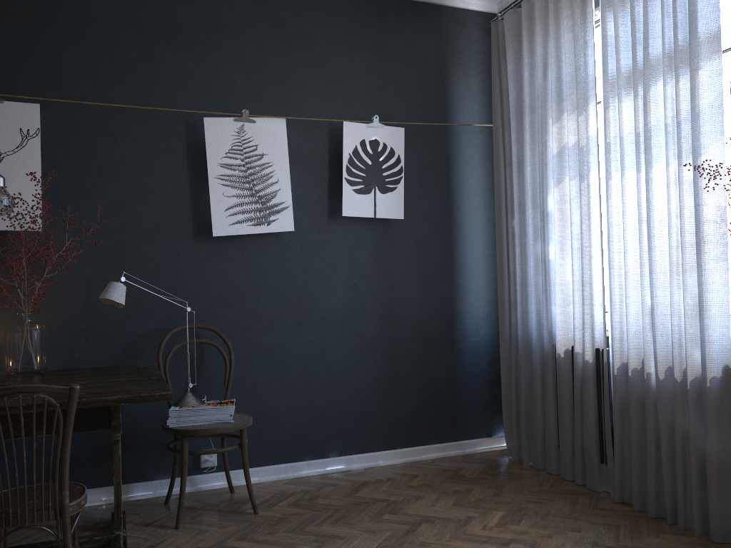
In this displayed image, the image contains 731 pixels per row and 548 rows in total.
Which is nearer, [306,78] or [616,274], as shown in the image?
[616,274]

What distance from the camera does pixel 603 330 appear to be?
10.4 feet

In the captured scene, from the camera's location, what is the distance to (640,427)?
9.74 feet

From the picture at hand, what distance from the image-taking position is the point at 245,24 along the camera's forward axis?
3.68m

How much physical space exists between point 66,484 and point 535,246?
2.72m

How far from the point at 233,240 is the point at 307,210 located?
482 millimetres

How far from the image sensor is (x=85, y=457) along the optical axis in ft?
10.9

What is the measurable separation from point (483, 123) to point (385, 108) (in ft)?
2.37

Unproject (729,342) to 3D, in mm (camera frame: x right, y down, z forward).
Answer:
(1479, 236, 2573)

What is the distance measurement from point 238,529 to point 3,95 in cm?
239

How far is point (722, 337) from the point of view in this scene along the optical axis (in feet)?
8.48

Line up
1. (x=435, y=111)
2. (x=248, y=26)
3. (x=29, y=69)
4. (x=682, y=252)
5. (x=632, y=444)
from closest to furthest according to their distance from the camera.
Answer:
(x=682, y=252) < (x=632, y=444) < (x=29, y=69) < (x=248, y=26) < (x=435, y=111)

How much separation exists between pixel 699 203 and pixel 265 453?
2584 mm

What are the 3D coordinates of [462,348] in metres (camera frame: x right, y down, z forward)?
(0.64, 0.42, 4.16)

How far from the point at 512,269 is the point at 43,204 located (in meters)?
2.64

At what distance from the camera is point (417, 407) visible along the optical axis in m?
4.03

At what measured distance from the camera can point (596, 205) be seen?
3.28 metres

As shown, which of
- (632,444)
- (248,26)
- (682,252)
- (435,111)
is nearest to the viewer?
(682,252)

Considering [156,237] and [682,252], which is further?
[156,237]

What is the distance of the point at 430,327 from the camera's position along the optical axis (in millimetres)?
4078

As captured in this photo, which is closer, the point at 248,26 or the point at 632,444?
the point at 632,444

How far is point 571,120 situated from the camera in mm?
3402

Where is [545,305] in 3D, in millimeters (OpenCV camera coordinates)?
(1027, 120, 3619)
